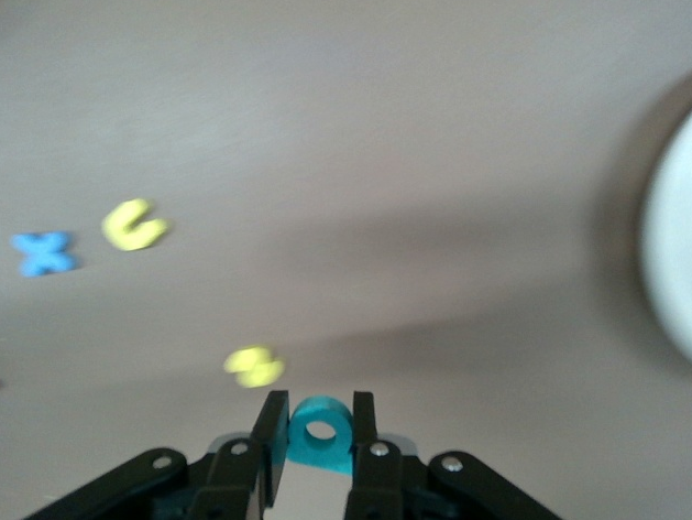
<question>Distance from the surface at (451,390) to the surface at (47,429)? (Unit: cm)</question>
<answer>about 24.9 centimeters</answer>
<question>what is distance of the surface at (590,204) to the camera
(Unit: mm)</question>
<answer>about 241 millimeters</answer>
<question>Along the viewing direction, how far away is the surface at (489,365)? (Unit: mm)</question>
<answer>about 259 millimeters</answer>
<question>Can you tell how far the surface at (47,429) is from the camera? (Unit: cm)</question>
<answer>about 26.0 centimeters</answer>
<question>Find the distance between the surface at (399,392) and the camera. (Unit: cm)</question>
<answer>about 26.1 centimeters</answer>
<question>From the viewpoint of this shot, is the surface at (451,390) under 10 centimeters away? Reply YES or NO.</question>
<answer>NO</answer>
